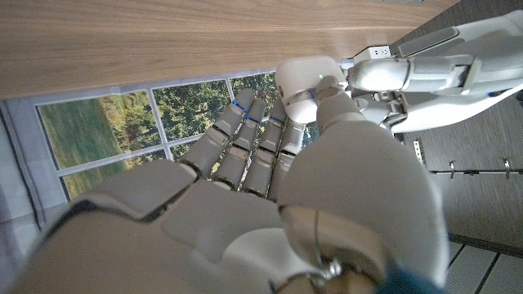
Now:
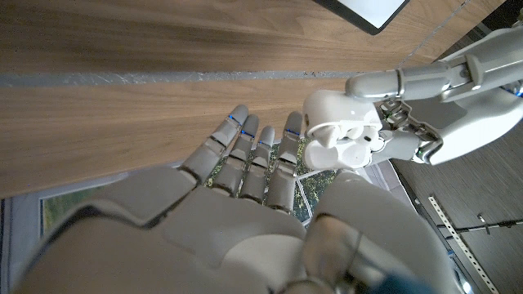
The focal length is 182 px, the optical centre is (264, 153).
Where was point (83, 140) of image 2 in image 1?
[64, 48]
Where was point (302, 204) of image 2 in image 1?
hidden
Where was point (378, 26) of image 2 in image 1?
out of view
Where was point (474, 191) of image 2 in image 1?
[457, 141]
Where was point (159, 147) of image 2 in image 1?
[150, 63]
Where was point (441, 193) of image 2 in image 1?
[427, 139]
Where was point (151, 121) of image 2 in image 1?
[137, 33]
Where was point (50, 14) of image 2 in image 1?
out of view
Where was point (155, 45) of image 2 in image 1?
out of view
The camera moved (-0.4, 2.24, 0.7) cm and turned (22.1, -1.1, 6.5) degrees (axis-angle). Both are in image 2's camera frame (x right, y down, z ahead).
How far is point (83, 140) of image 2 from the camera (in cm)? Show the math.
Same point in image 1: (64, 48)
Lens distortion: small, but non-square pixels can throw off triangulation
Depth ≈ 29.7 cm
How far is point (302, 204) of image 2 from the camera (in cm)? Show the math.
Same point in image 1: hidden, so can't triangulate
Depth ≈ 58.7 cm
